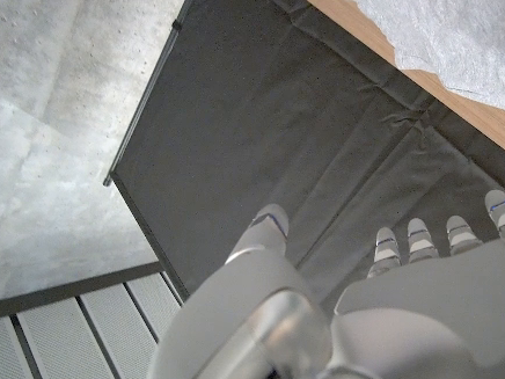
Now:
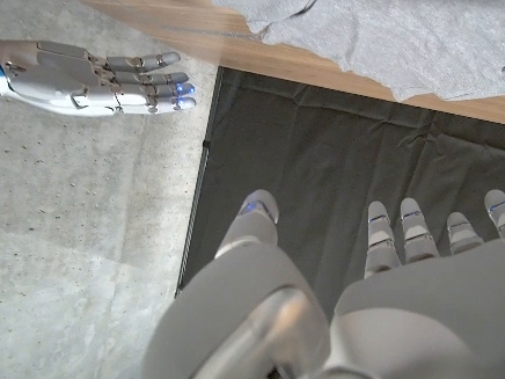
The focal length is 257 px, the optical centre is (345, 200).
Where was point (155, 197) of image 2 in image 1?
[101, 63]
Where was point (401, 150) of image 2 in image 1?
[385, 126]
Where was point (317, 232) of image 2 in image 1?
[270, 177]
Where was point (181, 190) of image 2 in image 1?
[136, 68]
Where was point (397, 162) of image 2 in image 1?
[376, 138]
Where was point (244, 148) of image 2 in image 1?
[219, 50]
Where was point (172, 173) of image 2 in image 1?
[128, 42]
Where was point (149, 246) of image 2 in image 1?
[84, 117]
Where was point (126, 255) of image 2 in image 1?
[51, 116]
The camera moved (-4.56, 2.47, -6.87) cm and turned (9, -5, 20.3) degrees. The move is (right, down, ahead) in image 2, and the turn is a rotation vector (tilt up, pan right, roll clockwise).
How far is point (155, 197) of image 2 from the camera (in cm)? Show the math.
Match in image 1: (101, 63)
Lens distortion: small, but non-square pixels can throw off triangulation
Depth ≈ 100.3 cm
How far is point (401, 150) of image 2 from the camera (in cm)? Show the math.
Match in image 1: (385, 126)
Lens distortion: small, but non-square pixels can throw off triangulation
Depth ≈ 64.3 cm
